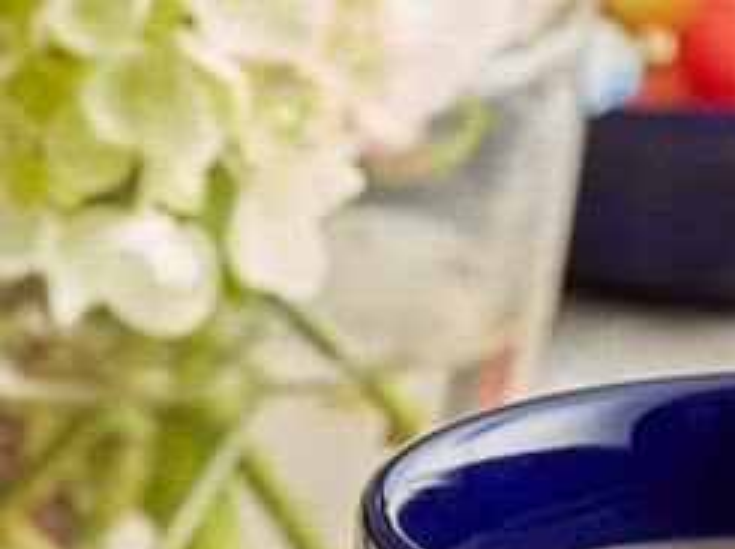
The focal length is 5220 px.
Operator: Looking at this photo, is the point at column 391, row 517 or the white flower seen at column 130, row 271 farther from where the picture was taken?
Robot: white flower seen at column 130, row 271
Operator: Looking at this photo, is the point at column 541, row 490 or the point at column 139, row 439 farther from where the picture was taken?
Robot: point at column 139, row 439
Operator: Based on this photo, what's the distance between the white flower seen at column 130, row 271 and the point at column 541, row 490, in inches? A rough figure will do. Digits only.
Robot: 6
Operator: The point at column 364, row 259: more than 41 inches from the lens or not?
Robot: nope
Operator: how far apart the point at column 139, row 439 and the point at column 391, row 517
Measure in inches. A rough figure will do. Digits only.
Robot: 8
